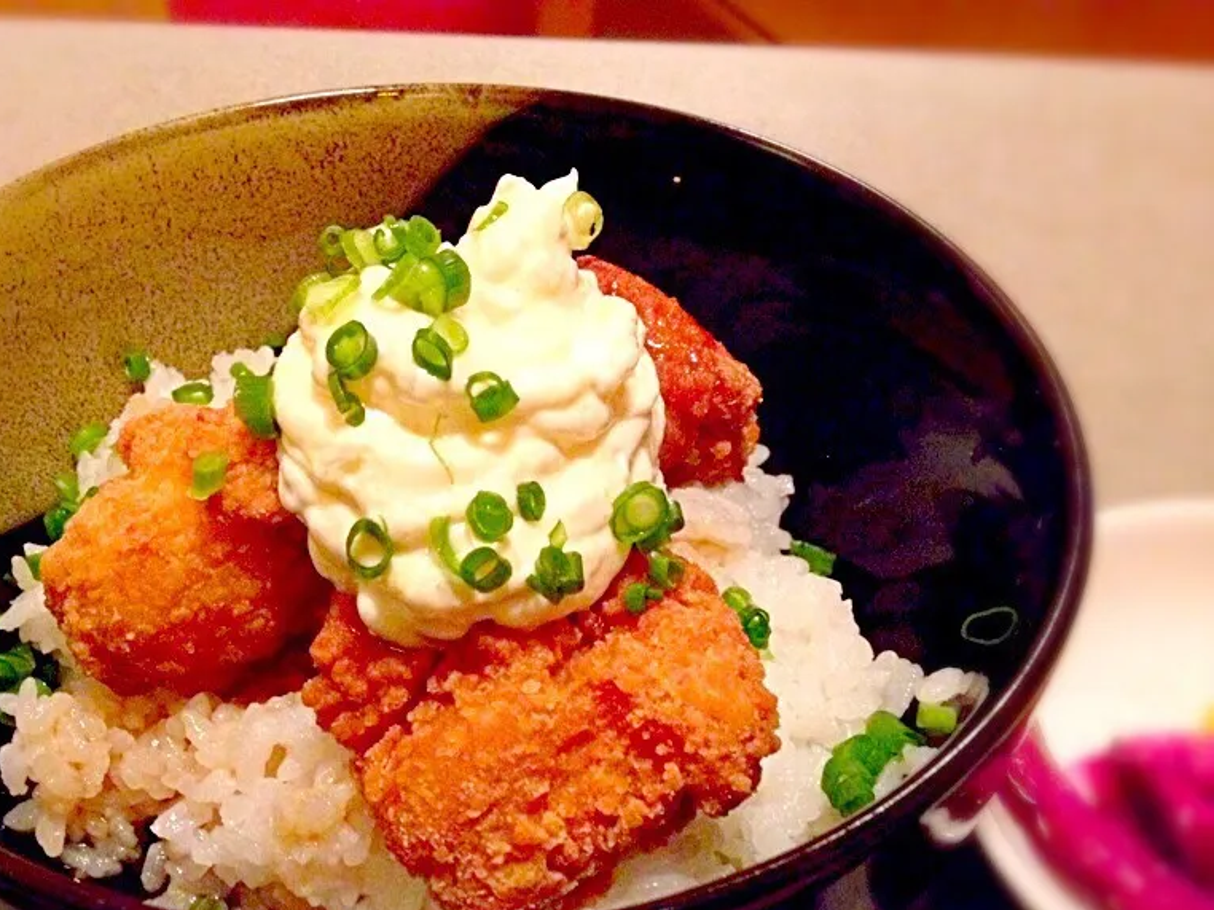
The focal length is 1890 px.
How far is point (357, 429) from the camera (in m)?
0.225
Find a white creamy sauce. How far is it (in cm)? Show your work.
Pixel: (462, 453)
Endpoints: (357, 600), (574, 172)
Size in the image = sqrt((574 - 357)^2 + (600 - 172)^2) = 480 px
True size ≈ 5.7 cm
Distance = focal length * true size / size in the image = 1890 * 5.7 / 480 = 22.4 cm
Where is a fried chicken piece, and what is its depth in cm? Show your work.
Pixel: (548, 741)
Endpoints: (360, 776), (775, 700)
Size in the image = sqrt((775 - 360)^2 + (776 - 700)^2) = 422 px
True size ≈ 5.0 cm
Distance = focal length * true size / size in the image = 1890 * 5.0 / 422 = 22.4 cm
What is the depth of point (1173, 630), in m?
0.310
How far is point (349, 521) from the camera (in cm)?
22.5
